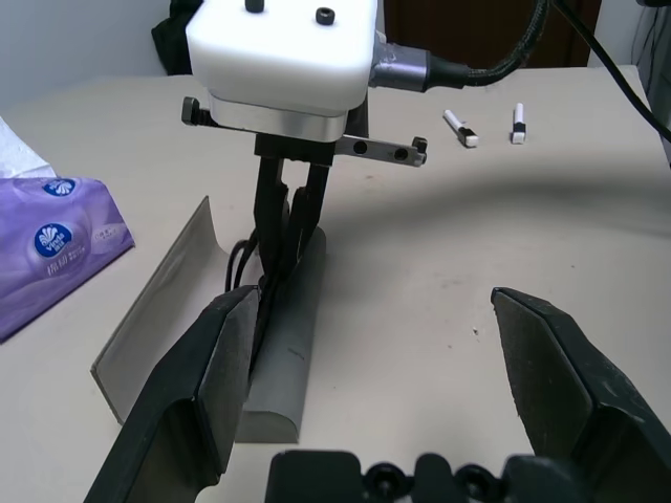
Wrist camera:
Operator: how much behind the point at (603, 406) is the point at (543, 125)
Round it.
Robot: The point at (543, 125) is farther by 15 inches.
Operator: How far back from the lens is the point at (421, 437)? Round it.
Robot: The camera is 7 inches from the point at (421, 437).
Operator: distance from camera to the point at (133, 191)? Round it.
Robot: 17 inches from the camera.
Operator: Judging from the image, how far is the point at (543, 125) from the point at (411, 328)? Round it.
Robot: Approximately 13 inches.
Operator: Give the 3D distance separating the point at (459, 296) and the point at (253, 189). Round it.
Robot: Around 9 inches.
